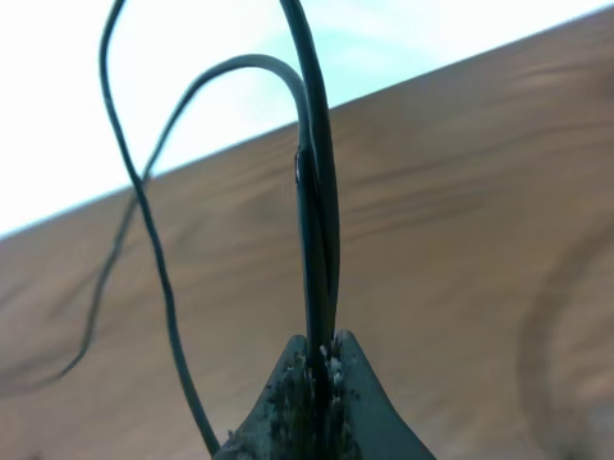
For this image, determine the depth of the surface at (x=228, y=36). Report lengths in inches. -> 12.3 inches
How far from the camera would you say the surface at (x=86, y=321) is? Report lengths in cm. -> 41.2 centimetres
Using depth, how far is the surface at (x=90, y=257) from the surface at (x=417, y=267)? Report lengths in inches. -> 13.0 inches
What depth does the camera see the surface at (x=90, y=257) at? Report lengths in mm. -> 430 millimetres
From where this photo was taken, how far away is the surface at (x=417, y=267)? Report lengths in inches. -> 15.5 inches
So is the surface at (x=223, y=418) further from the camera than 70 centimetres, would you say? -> No
